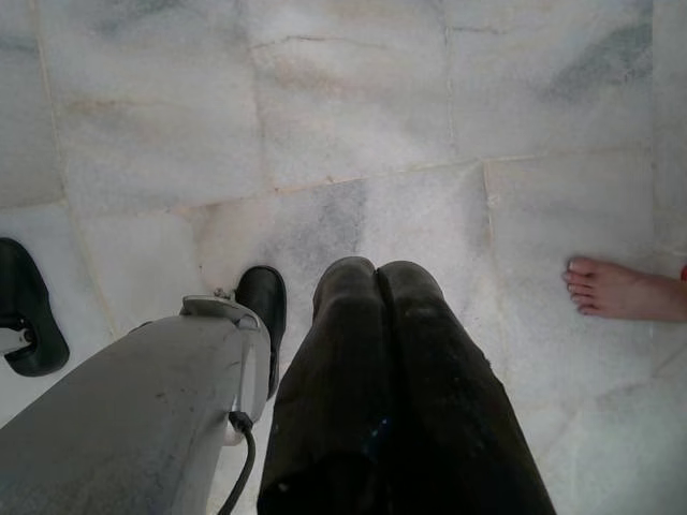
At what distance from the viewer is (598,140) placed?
2.113 feet

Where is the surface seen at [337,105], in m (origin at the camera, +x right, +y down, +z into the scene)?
(-0.001, -0.206, 0.605)

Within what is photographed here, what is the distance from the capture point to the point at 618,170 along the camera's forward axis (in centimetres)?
65.3

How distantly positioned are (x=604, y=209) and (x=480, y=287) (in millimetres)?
224

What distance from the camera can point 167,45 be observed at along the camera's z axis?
582 mm

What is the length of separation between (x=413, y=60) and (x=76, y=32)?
44.5cm

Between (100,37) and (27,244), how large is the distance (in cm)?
29.3

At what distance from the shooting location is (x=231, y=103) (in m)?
0.597

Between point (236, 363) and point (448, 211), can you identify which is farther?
point (448, 211)

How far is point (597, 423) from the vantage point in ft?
2.323

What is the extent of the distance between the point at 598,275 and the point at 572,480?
349mm

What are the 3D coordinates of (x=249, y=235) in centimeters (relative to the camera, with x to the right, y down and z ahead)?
(-12.5, -2.6, 61.5)

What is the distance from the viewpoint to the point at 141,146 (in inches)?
23.31

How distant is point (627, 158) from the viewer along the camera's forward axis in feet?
2.140

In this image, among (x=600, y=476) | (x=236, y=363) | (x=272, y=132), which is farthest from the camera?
(x=600, y=476)

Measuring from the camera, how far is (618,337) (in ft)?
2.265

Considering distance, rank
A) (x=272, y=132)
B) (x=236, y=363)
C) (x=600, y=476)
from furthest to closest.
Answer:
(x=600, y=476)
(x=272, y=132)
(x=236, y=363)

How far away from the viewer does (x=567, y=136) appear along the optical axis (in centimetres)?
63.8

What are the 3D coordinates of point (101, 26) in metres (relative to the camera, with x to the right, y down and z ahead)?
(-0.308, -0.297, 0.571)

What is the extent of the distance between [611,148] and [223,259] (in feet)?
1.949

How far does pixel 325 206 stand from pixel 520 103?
317 mm

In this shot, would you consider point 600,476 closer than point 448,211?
No

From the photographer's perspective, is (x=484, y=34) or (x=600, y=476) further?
(x=600, y=476)
